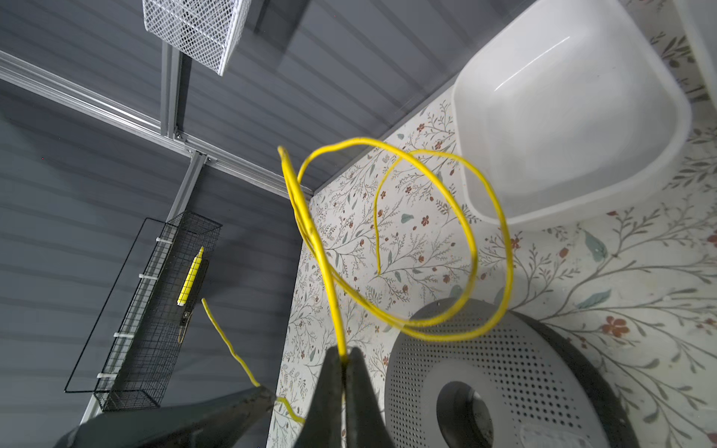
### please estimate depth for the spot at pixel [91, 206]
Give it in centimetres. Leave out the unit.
60.5

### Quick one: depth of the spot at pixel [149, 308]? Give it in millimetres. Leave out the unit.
604

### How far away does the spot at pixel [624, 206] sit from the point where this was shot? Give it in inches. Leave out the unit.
8.7

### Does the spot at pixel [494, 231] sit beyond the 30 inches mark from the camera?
nope

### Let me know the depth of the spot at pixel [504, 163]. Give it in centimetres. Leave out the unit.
33.0

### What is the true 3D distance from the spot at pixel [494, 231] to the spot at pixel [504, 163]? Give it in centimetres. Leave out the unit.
8.7

